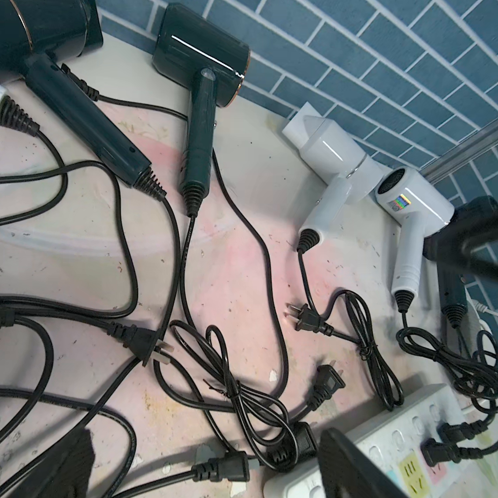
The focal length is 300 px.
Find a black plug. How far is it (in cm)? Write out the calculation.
Pixel: (229, 467)
Opposite edges: (193, 466), (248, 466)
Apparent span = 248 - 193 = 55 px
Real span ≈ 4.0 cm
Depth = focal length × real span / apparent span = 300 × 4.0 / 55 = 21.8 cm
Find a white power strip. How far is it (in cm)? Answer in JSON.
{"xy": [391, 436], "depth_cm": 29.0}
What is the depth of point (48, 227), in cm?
24.1
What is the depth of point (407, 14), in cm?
40.3
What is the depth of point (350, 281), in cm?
40.6
